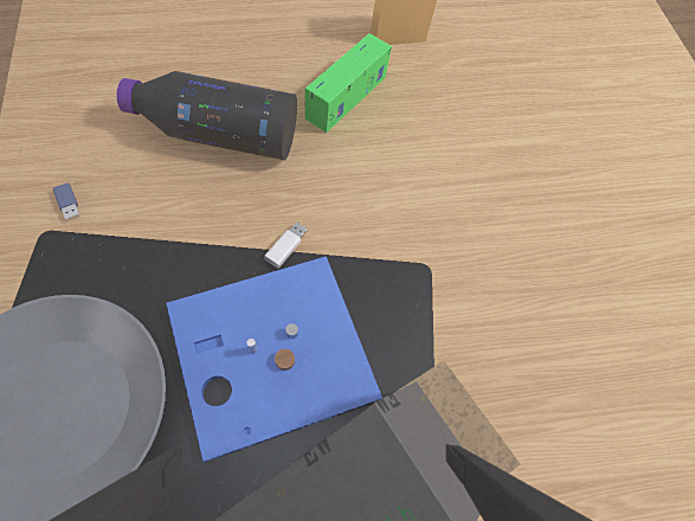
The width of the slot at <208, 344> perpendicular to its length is 1 cm.
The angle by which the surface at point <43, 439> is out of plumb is 90 degrees.
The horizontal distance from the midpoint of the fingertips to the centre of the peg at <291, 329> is 11 cm.
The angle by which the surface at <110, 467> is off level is 32 degrees.
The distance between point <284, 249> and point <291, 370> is 10 cm.
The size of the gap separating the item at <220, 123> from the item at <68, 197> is 8 cm.
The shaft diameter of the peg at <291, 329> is 1 cm.
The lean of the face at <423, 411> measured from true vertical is 43 degrees.
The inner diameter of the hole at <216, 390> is 2 cm.
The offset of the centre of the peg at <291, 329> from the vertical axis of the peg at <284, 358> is 2 cm.
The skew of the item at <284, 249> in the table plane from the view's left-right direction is 56 degrees.
